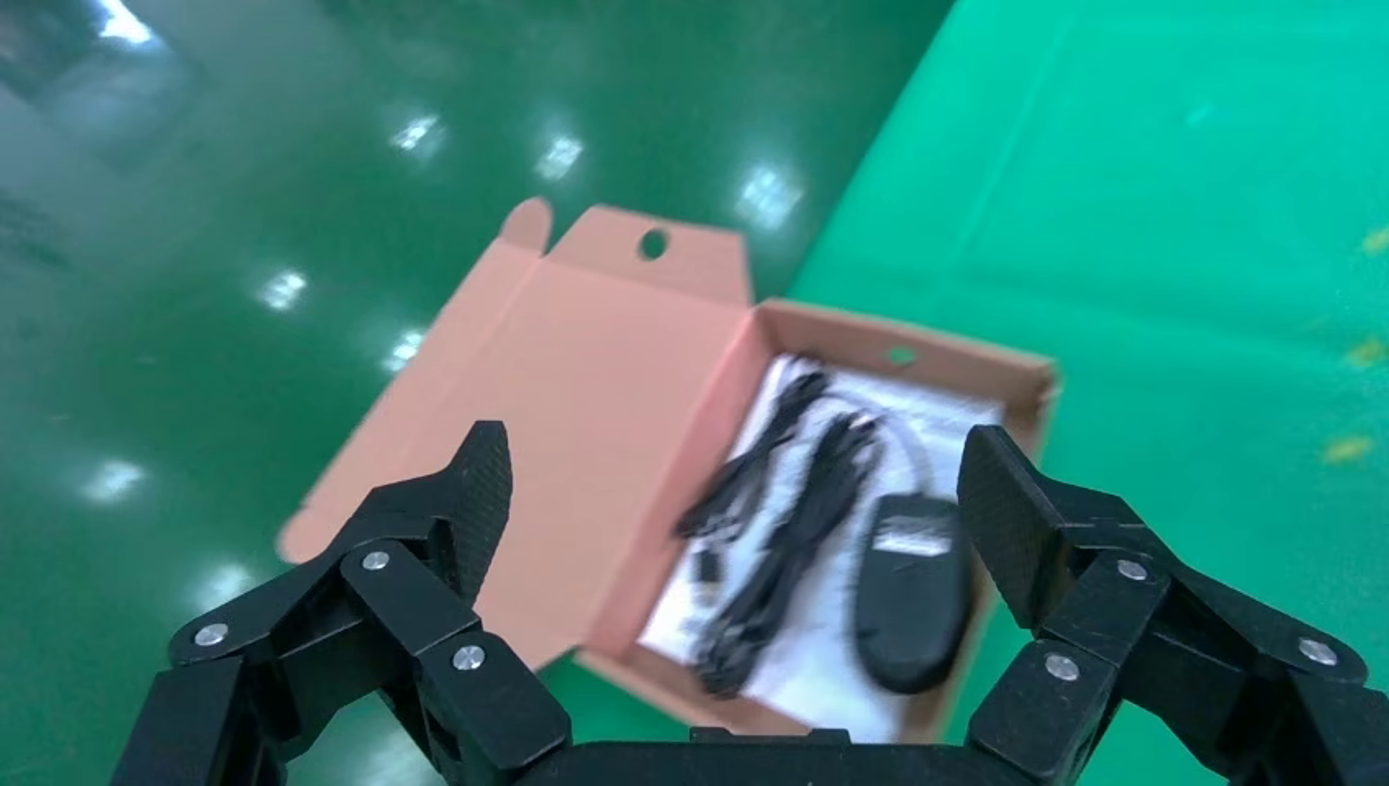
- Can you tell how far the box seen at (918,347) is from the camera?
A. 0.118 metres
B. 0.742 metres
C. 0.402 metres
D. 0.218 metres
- C
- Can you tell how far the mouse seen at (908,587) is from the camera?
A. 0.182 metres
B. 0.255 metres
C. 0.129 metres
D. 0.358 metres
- D
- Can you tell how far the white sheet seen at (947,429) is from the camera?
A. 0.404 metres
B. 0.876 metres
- A
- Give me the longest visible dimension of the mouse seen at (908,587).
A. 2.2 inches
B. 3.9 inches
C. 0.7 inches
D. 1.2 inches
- B
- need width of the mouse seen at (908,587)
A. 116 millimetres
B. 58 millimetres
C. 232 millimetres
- B
